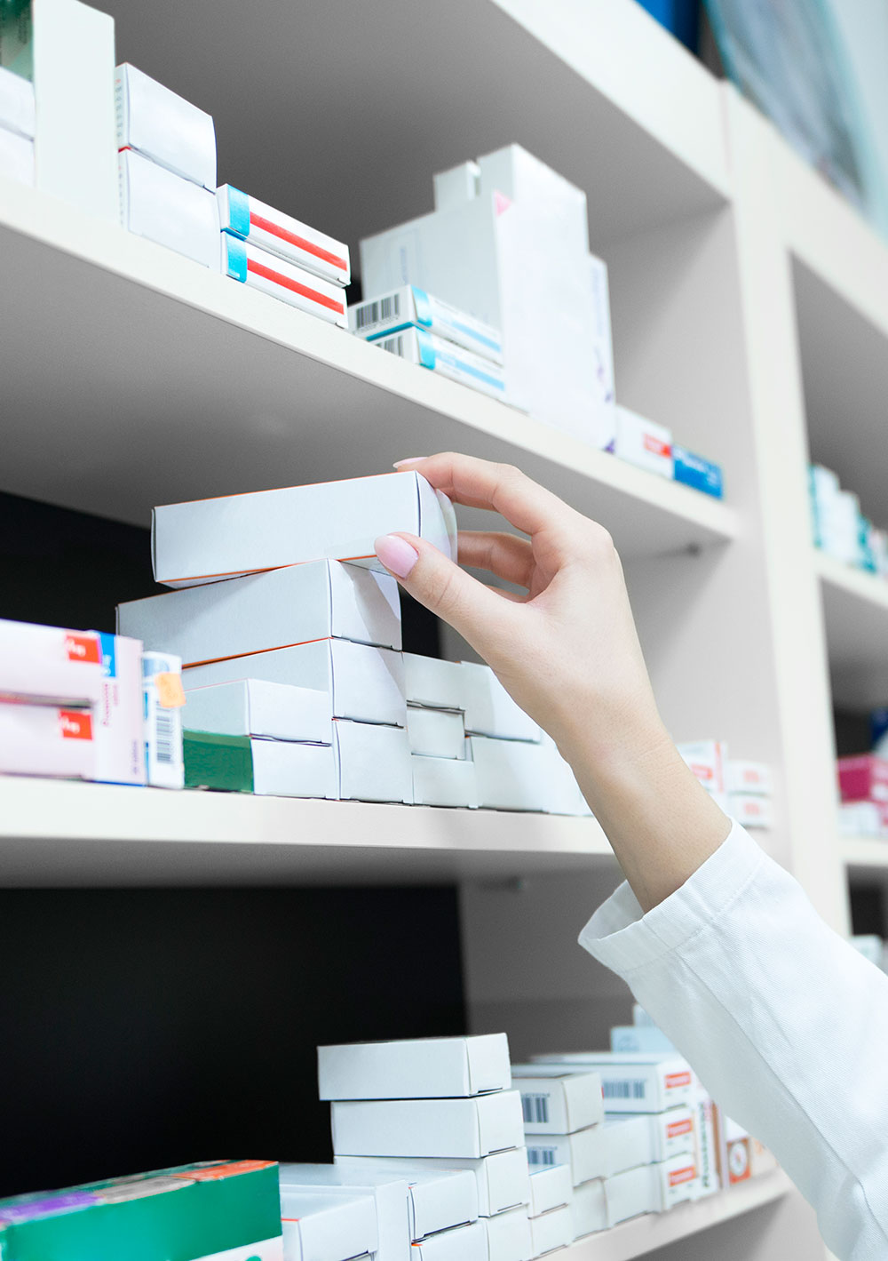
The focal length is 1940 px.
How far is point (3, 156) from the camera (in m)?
0.76
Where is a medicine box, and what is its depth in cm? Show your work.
Location: (295, 527)
Edges: (151, 547), (451, 505)
Size in the image = sqrt((451 - 151)^2 + (547 - 505)^2) = 303 px
Actual size ≈ 13.6 cm
Distance = focal length * actual size / size in the image = 1940 * 13.6 / 303 = 87.1 cm
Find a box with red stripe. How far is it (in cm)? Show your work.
Location: (282, 236)
Edges: (217, 199), (351, 273)
Size in the image = sqrt((351 - 217)^2 + (273 - 199)^2) = 153 px
Actual size ≈ 6.8 cm
Distance = focal length * actual size / size in the image = 1940 * 6.8 / 153 = 86.2 cm
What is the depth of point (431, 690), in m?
0.91
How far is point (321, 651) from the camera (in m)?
0.85
